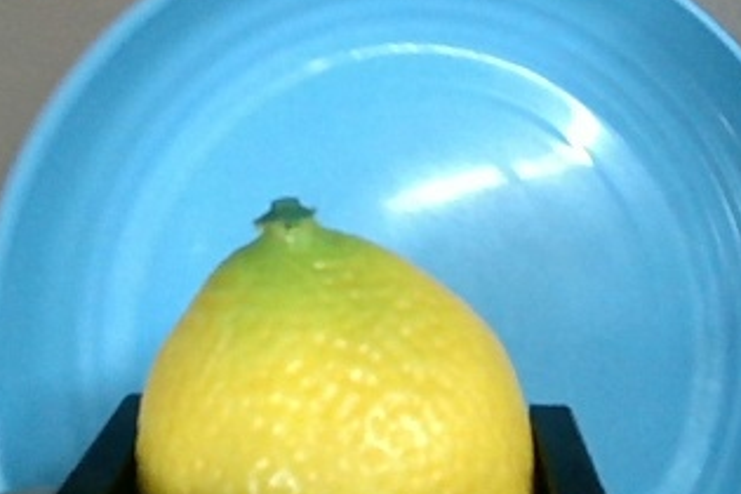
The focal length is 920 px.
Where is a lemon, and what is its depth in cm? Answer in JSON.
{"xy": [337, 445], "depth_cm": 11.7}
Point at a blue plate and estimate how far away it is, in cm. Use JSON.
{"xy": [499, 102], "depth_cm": 23.2}
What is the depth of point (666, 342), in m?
0.23
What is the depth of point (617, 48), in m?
0.23
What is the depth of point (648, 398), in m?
0.22
